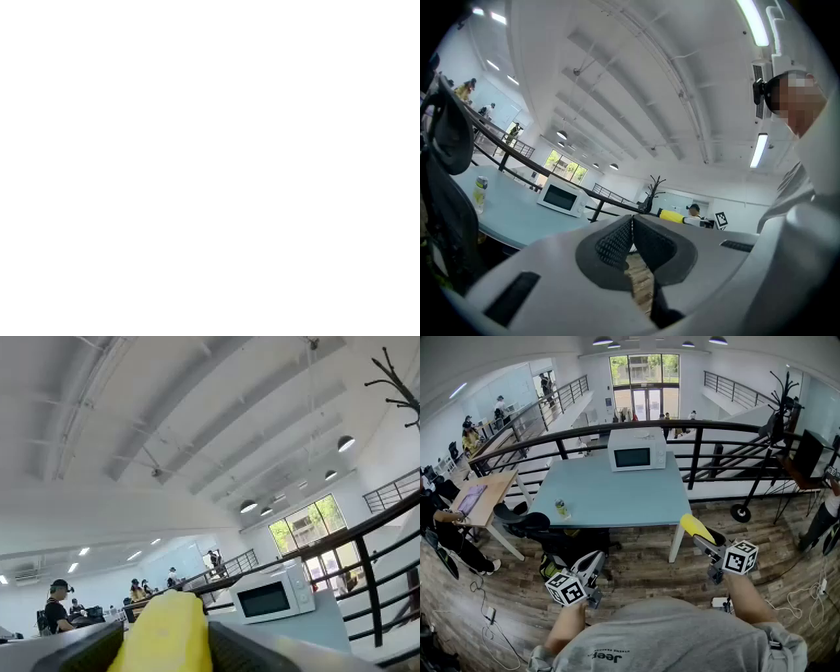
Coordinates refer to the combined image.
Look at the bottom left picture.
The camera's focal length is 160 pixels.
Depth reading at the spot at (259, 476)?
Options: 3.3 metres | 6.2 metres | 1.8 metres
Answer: 6.2 metres
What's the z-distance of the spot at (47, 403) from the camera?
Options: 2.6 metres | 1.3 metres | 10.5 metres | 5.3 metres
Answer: 1.3 metres
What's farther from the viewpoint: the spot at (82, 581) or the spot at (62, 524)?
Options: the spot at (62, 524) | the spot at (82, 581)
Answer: the spot at (82, 581)
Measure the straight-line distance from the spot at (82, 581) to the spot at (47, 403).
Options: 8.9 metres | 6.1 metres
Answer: 6.1 metres
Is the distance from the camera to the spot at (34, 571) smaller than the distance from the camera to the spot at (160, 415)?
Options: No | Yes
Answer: No
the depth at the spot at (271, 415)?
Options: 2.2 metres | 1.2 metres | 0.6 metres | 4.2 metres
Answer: 4.2 metres
